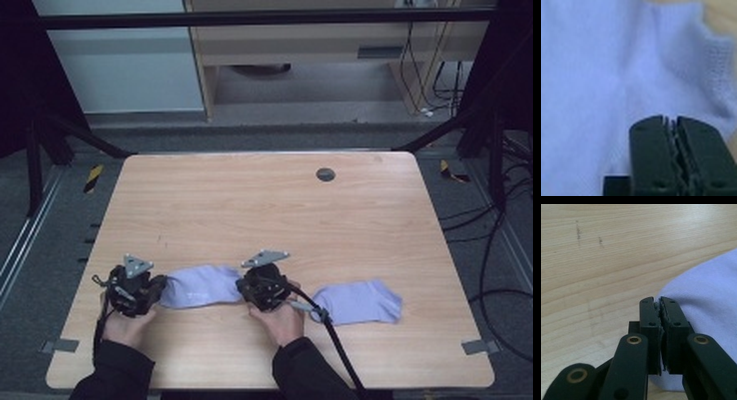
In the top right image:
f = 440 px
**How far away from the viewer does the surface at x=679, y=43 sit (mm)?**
138 millimeters

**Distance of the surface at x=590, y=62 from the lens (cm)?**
13.8 centimeters

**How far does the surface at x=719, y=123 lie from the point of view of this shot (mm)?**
125 millimeters

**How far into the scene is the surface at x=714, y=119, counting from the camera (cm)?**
12.5 centimeters

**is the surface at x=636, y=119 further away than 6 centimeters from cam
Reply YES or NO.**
YES

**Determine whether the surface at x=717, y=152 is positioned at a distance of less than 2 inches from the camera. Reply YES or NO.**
NO

